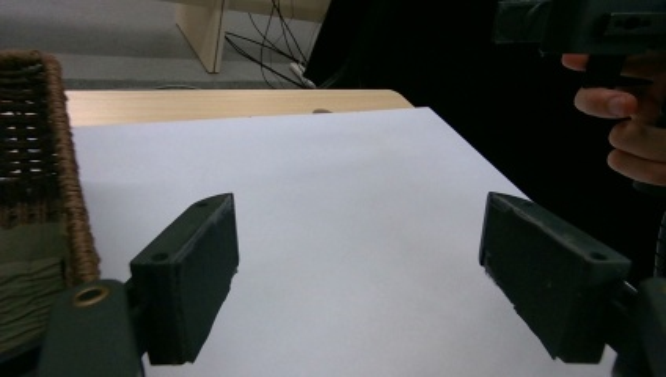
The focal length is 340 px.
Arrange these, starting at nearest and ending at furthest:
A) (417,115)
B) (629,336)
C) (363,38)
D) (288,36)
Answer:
(629,336), (417,115), (363,38), (288,36)

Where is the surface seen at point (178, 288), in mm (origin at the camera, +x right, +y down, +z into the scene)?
(-27, 18, 60)

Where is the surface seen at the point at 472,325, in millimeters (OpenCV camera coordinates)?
(145, 143, 354)

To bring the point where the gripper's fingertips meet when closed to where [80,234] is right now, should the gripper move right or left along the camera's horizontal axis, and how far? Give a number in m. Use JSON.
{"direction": "left", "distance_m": 0.132}

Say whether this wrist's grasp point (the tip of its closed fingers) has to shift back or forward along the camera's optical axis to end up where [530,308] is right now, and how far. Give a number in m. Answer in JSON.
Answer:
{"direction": "back", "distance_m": 0.031}

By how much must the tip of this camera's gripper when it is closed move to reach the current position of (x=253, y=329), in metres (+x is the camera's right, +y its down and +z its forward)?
(-0.074, 0.106, 0.161)

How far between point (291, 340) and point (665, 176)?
0.28 meters

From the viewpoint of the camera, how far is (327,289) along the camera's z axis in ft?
1.06

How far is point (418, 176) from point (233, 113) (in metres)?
0.29

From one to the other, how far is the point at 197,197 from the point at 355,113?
1.075ft

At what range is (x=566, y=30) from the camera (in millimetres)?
194

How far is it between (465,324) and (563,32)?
0.28 m

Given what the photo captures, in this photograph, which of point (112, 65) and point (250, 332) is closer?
point (250, 332)

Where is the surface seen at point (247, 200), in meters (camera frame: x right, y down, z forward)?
(-0.092, 0.012, 0.367)

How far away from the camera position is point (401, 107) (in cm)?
71.1

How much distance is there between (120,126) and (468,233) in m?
0.45

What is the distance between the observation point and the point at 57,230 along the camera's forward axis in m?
0.27

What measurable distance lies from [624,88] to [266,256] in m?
0.31

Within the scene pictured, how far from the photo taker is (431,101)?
1.34 m

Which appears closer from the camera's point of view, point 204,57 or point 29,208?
point 29,208

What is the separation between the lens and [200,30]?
1.76m

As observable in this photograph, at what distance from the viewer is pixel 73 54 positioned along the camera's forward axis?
150.5 centimetres

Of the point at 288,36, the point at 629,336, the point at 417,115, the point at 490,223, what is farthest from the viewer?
the point at 288,36

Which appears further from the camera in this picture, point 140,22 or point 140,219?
point 140,22

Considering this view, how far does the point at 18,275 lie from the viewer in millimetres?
235

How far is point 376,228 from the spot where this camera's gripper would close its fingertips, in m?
0.30

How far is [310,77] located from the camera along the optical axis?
1676 millimetres
